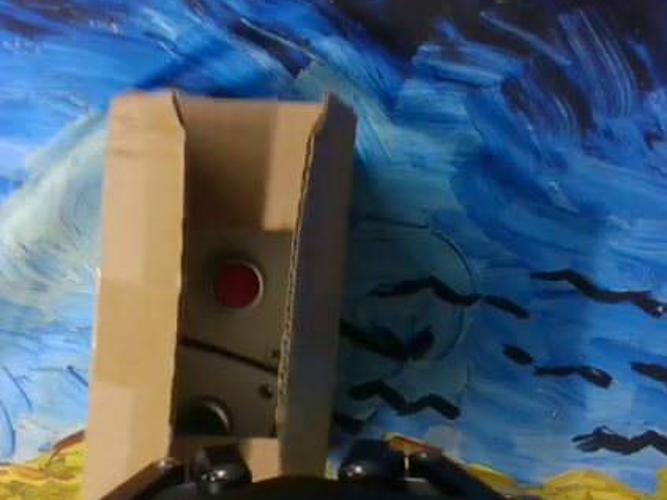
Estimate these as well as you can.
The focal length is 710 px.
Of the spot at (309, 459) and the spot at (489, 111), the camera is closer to the spot at (309, 459).
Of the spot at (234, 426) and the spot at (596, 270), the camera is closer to the spot at (234, 426).
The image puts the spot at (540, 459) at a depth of 46 centimeters.
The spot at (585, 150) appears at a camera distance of 45 centimeters.
